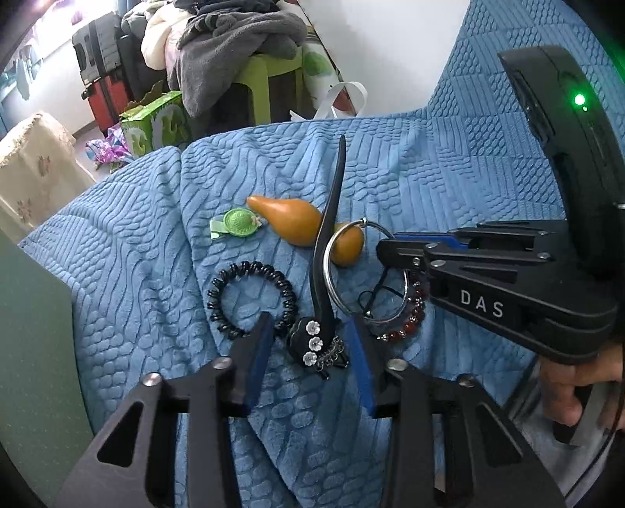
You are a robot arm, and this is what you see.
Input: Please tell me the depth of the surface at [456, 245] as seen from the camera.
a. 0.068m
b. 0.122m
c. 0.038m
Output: b
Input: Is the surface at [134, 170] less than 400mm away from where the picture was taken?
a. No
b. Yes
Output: b
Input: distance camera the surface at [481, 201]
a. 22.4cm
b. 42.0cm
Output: a
